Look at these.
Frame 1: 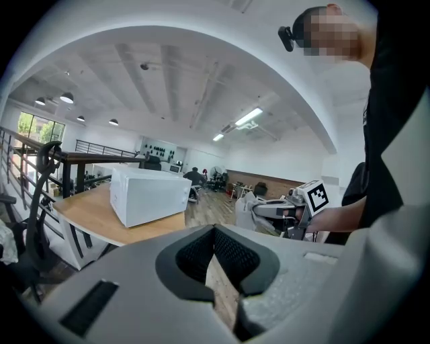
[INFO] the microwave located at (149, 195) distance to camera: 0.46 meters.
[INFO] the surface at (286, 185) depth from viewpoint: 2.82 meters.
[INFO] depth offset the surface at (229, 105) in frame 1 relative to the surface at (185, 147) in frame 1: -2.69 meters.
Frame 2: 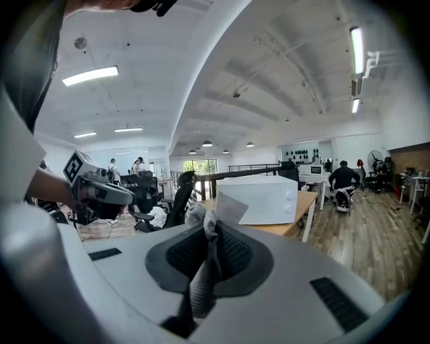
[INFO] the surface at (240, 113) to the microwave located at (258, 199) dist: 5.42 meters.
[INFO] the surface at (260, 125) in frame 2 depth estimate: 6.25 meters.
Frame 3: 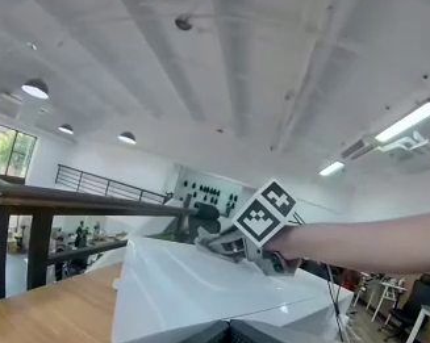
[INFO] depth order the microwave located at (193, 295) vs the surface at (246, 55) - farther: The surface at (246, 55).
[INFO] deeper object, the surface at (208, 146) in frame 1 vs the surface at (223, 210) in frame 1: The surface at (208, 146) in frame 1.
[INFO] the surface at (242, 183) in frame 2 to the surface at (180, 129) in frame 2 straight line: 2.57 meters.
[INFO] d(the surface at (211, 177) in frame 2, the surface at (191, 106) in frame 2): 1.27 meters.
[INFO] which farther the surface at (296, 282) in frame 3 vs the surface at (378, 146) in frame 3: The surface at (378, 146) in frame 3.
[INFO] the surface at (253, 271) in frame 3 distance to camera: 0.34 meters.
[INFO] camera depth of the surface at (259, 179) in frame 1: 3.96 meters.
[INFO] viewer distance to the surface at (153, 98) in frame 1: 3.70 meters.
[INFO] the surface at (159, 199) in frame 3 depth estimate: 6.75 meters.
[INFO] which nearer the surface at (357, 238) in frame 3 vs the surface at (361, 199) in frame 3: The surface at (357, 238) in frame 3.
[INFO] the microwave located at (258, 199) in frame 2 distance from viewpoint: 0.52 meters.
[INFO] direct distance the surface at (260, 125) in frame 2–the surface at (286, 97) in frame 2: 3.31 meters.
